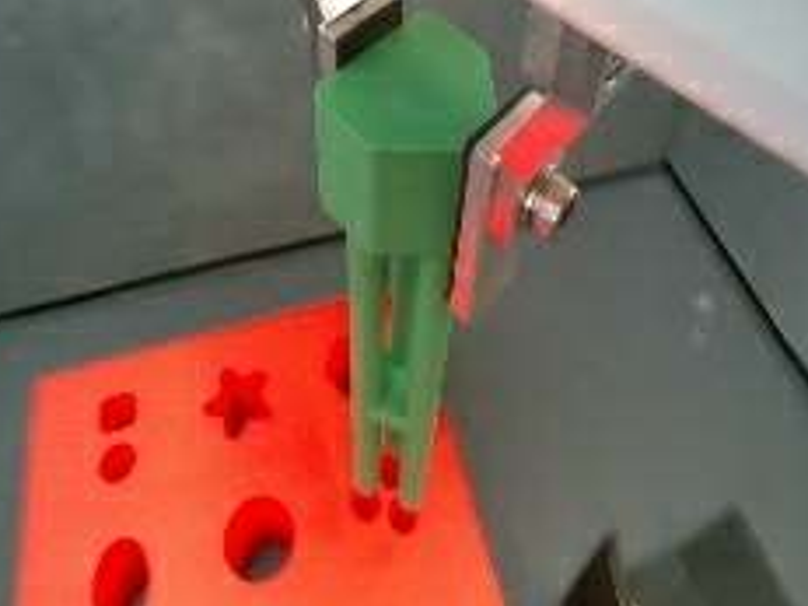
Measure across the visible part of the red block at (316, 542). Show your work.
Physical span ≈ 23.6 cm
Edges: (22, 542), (484, 542)
Span in pixels = 484 − 22 = 462 px
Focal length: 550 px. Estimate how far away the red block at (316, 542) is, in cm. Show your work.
Distance from the camera = focal length × physical span ÷ span in pixels = 550 × 23.6 ÷ 462 = 28.1 cm
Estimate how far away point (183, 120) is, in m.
0.407
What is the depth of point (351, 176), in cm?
12.5
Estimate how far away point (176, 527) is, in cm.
28.2
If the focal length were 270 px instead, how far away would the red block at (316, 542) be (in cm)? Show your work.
Distance from the camera = focal length × physical span ÷ span in pixels = 270 × 23.6 ÷ 462 = 13.8 cm
